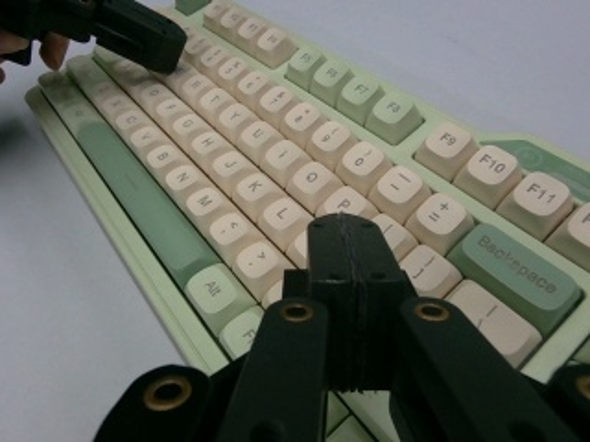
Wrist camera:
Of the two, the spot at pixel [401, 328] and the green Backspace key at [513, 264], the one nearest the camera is the spot at pixel [401, 328].
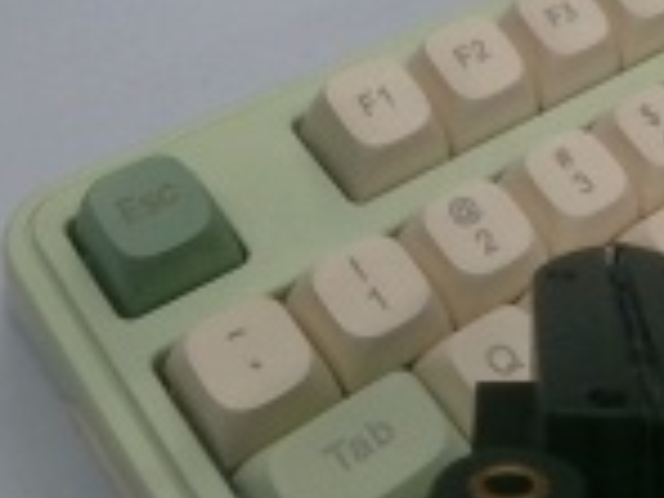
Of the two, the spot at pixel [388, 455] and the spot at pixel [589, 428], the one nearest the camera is the spot at pixel [589, 428].
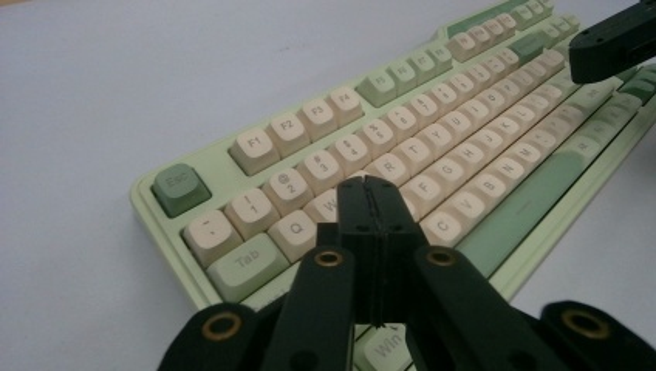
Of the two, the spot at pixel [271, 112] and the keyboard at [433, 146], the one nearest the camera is the keyboard at [433, 146].
